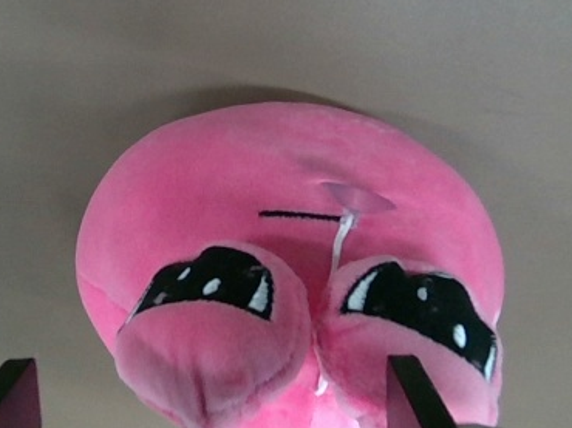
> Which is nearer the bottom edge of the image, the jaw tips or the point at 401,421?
the point at 401,421
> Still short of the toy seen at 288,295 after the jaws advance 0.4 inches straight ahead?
yes
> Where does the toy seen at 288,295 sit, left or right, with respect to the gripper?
right
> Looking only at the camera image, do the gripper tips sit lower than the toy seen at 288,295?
yes
